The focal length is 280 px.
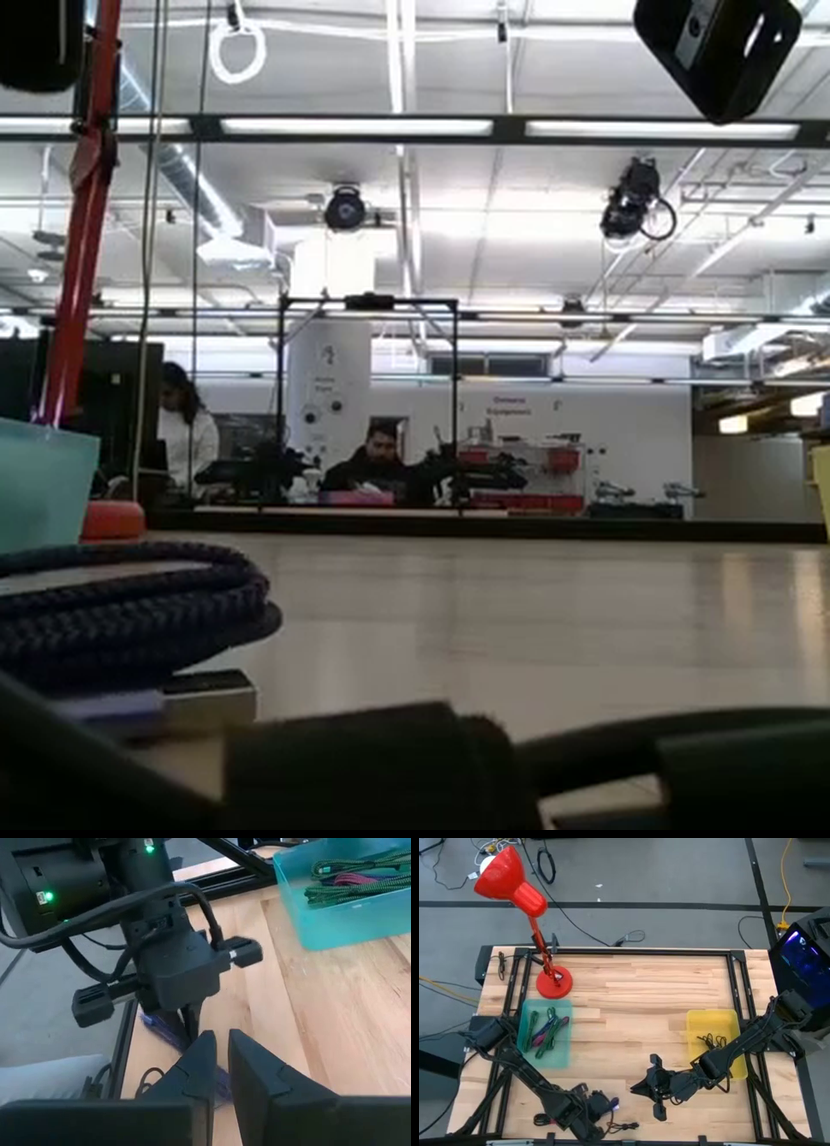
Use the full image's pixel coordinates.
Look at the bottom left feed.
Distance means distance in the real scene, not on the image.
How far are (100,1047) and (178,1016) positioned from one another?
123.7 centimetres

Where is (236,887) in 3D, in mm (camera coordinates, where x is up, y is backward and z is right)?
(190, -513, 57)

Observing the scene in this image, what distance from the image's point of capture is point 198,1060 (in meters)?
0.077

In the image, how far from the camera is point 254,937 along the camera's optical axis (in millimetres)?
420

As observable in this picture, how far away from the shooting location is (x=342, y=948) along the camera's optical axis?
0.360 meters

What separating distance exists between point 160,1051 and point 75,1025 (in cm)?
139.8

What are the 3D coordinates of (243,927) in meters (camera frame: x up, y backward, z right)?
(0.102, -0.444, 0.060)

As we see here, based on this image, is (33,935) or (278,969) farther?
(278,969)

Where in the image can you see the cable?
(169, 1034)

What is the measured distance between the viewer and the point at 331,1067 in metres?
0.261

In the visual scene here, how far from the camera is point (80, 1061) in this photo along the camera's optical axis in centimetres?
62.8

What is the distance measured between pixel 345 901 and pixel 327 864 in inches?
3.58

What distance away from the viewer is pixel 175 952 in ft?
0.670

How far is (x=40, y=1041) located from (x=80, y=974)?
533mm

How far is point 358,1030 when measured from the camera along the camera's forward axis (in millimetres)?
279

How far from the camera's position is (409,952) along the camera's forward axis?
33.0 centimetres

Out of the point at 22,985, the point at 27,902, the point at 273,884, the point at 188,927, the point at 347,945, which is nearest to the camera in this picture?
the point at 27,902

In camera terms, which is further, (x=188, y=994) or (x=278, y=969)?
(x=278, y=969)
